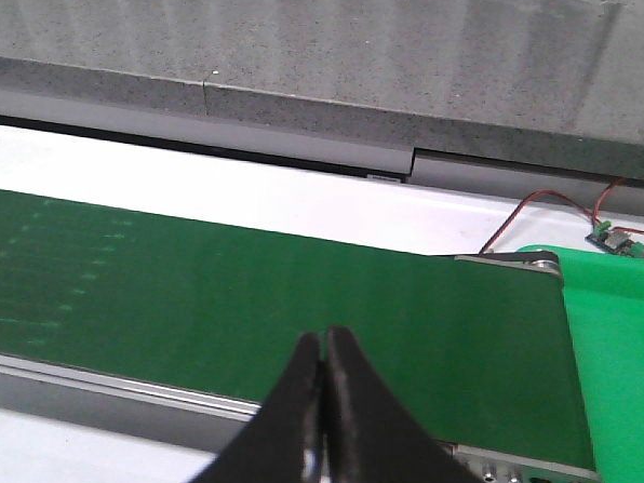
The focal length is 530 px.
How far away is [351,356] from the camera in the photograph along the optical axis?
9.9 cm

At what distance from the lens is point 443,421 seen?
312 millimetres

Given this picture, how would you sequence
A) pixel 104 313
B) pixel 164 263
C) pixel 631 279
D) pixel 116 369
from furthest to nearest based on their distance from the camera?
1. pixel 631 279
2. pixel 164 263
3. pixel 104 313
4. pixel 116 369

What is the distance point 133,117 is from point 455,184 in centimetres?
37.6

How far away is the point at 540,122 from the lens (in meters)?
0.522

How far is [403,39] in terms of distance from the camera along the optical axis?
0.666 meters

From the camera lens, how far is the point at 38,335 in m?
0.345

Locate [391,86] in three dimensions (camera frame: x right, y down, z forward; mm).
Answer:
(75, -165, 566)

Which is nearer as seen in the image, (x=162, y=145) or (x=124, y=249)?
(x=124, y=249)

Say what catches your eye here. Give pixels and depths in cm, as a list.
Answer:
- belt [249, 293]: 37.7 cm
- green board [628, 336]: 44.9 cm

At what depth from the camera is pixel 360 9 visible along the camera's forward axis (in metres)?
0.740

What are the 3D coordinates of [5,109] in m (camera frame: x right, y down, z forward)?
(-0.382, -0.160, 0.644)

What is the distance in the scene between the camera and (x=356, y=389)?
87mm

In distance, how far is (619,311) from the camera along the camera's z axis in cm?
46.8

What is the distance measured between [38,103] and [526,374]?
1.962ft

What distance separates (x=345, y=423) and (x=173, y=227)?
0.366 metres

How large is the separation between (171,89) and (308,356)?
0.522m

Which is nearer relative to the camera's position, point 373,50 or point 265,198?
point 265,198
